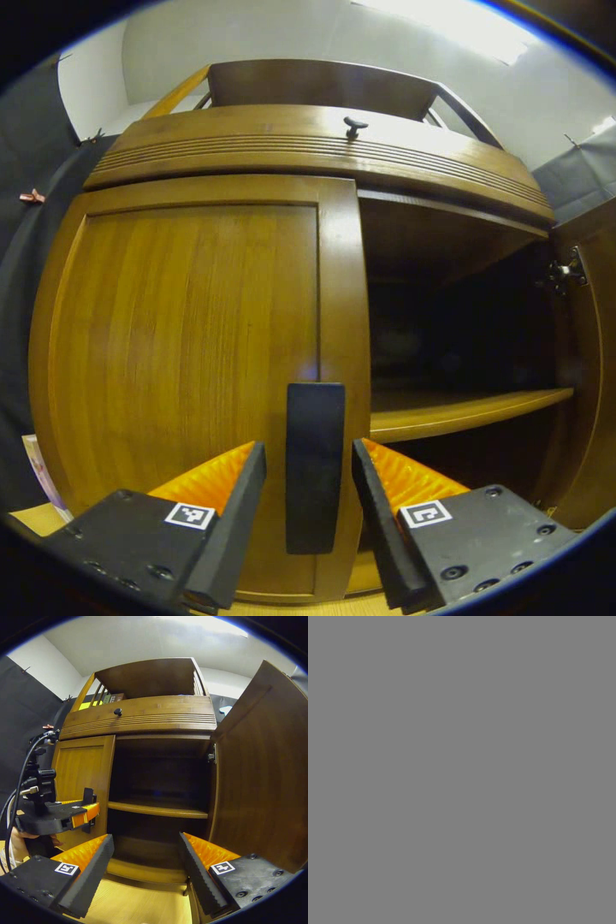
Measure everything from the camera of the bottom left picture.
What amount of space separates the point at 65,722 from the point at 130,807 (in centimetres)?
47.5

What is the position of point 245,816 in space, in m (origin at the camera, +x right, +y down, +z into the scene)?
(0.129, 0.071, 0.150)

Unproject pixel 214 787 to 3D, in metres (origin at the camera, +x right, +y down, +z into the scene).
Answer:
(0.137, 0.044, 0.289)

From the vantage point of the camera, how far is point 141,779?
732mm

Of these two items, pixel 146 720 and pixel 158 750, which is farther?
pixel 158 750

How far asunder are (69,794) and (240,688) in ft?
7.010

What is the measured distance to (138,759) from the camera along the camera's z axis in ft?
2.490

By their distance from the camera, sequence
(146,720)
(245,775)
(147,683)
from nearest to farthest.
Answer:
1. (245,775)
2. (146,720)
3. (147,683)

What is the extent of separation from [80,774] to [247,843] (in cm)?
45.4

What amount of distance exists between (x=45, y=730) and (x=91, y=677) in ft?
2.413

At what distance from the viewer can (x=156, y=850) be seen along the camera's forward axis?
0.567 m

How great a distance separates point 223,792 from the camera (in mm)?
239

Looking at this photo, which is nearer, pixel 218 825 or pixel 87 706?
pixel 218 825

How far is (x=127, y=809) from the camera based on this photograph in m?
0.337

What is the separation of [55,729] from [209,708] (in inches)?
49.83

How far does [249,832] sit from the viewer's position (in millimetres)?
130

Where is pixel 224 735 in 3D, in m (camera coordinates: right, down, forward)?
(0.143, -0.078, 0.245)

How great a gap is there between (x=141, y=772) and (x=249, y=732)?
0.626 metres

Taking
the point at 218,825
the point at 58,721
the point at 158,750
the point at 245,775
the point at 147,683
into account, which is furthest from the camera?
the point at 58,721

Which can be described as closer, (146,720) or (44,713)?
(146,720)

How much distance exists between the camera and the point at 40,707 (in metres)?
0.784

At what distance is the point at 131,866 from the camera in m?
0.403

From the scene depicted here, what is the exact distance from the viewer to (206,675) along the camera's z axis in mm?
1323
